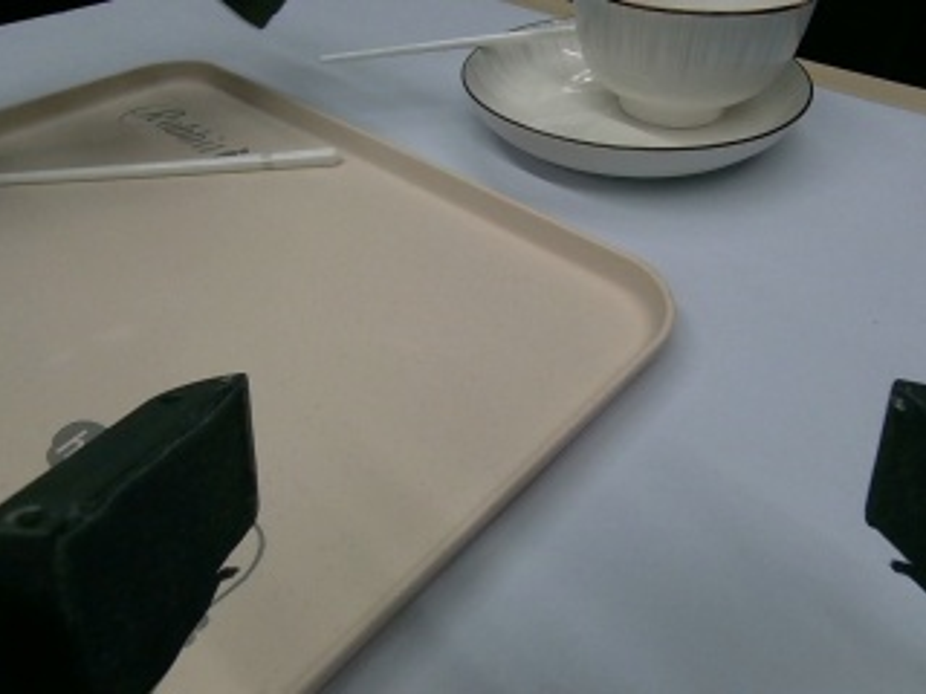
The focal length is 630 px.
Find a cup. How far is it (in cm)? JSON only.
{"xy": [687, 56], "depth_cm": 27.9}
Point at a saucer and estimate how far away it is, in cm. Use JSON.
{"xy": [545, 108], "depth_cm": 34.9}
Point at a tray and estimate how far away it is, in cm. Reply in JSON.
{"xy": [435, 325], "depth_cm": 23.5}
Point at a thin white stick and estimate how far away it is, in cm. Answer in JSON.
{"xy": [299, 157], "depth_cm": 32.0}
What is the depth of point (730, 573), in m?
0.168
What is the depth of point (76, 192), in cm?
31.0
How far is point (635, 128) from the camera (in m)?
0.332
